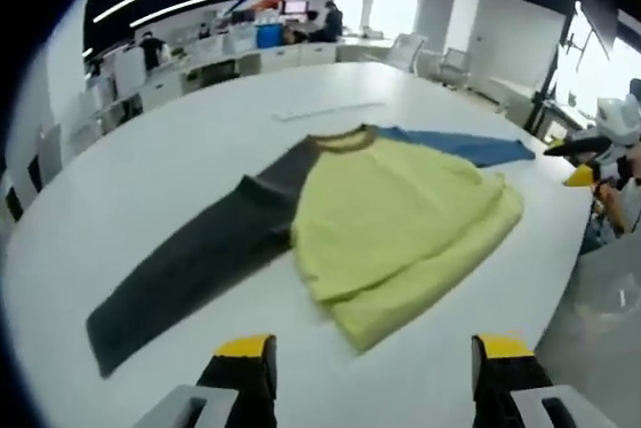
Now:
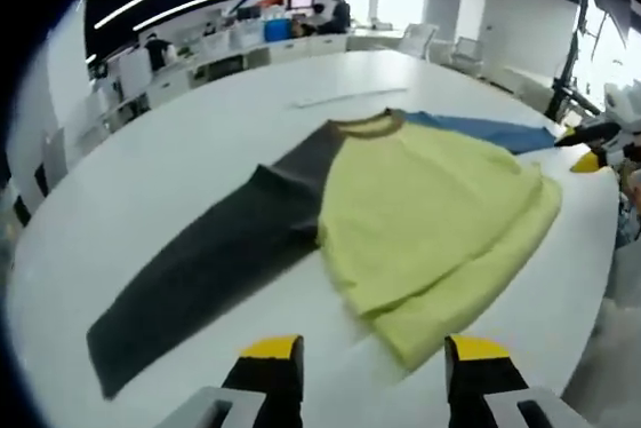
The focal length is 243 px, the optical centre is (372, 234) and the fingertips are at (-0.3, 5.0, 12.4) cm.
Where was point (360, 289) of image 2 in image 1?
[321, 282]
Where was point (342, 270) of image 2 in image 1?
[308, 267]
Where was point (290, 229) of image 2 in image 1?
[269, 232]
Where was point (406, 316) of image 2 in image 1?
[358, 305]
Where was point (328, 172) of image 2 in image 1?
[304, 183]
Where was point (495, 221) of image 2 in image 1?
[449, 227]
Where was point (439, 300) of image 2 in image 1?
[388, 293]
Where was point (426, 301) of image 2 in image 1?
[376, 294]
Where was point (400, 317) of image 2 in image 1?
[353, 306]
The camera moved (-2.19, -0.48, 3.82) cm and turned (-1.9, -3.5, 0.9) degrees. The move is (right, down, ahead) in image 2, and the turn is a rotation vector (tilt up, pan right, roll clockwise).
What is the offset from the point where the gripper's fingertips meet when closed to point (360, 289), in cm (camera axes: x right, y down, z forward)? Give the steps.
In image 1: (321, 282)
Lens distortion: small
Without the rotation = (321, 282) rotated by (1.9, 3.5, -0.9) degrees = (337, 274)
Shift in x = 337 - 360 = -23 px
Pixels from centre = 337 - 372 = -35 px
Depth = (focal length * move right - pixels from centre * move ahead) / shift = (243 * (-2.19) - (-35) * 3.82) / (-23) = (-532.17 - (-133.7)) / (-23) = -398.47 / (-23) = 17.3 cm
Right of the camera = (x - centre x) * depth / focal length = (360 - 372) * 17.3 / 243 = -0.9 cm
Down from the camera = (y - centre y) * depth / focal length = (289 - 234) * 17.3 / 243 = 3.9 cm
Offset = (right, down, depth) - fingertips = (-0.9, 3.9, 17.3) - (-0.3, 5.0, 12.4) = (-0.6, -1.1, 4.9) cm
Between the fingers? no
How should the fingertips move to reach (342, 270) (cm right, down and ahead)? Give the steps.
In image 1: (308, 267)
Lens distortion: too large to triangulate
Depth: about 19.0 cm
Right of the camera = (x - centre x) * depth / focal length = (342 - 372) * 19.0 / 243 = -2.3 cm
Down from the camera = (y - centre y) * depth / focal length = (270 - 234) * 19.0 / 243 = 2.8 cm
Offset = (right, down, depth) - fingertips = (-2.3, 2.8, 19.0) - (-0.3, 5.0, 12.4) = (-2.0, -2.2, 6.6) cm
Between the fingers? no
